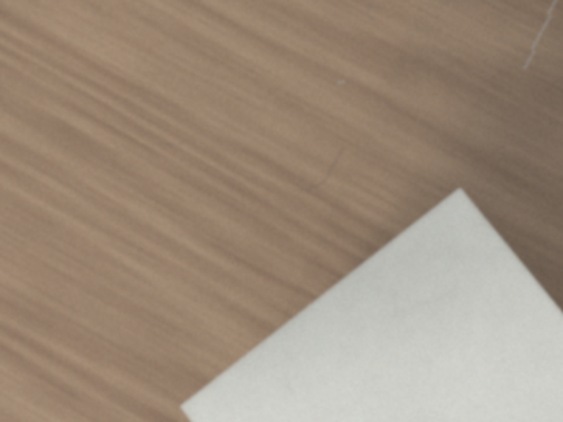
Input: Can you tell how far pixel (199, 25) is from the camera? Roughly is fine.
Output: About 7 in.
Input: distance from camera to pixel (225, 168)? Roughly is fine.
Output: About 7 in.
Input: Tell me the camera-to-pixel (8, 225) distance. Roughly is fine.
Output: About 7 in.
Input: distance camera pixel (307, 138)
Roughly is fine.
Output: About 7 in.
